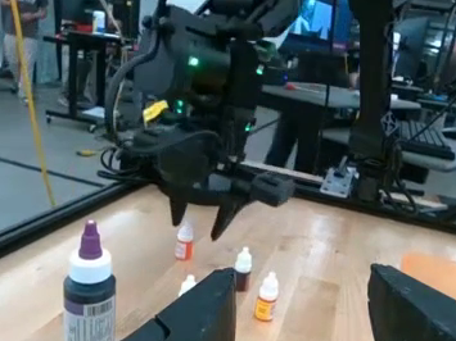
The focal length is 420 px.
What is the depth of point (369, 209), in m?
0.75
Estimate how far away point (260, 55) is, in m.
0.41
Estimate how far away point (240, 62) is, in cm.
39.4
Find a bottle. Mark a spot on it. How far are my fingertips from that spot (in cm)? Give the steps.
Where the fingertips would meet: at (299, 277), depth ≈ 11.0 cm
Bottle: at (90, 287), depth ≈ 27.7 cm
Forward = object depth - fingertip depth = 27.7 - 11.0 = 16.7 cm
Right of the fingertips ≈ -12.4 cm
Down from the fingertips ≈ 3.7 cm
Total distance = √(forward² + right² + down²) = √(16.7² + (-12.4)² + 3.7²) = 21.1 cm
